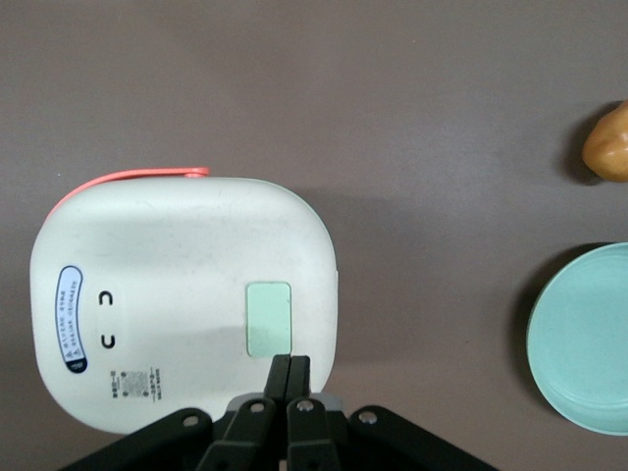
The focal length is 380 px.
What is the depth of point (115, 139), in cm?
39.0
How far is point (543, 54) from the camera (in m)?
0.376
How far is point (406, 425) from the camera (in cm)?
9.9
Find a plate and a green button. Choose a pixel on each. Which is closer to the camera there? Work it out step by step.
Plate: pixel (584, 339), depth: about 39.1 cm
Green button: pixel (269, 318), depth: about 21.7 cm
Depths: 21.7 < 39.1
Closer to the camera: green button
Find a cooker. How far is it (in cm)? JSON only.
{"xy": [183, 305], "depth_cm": 21.6}
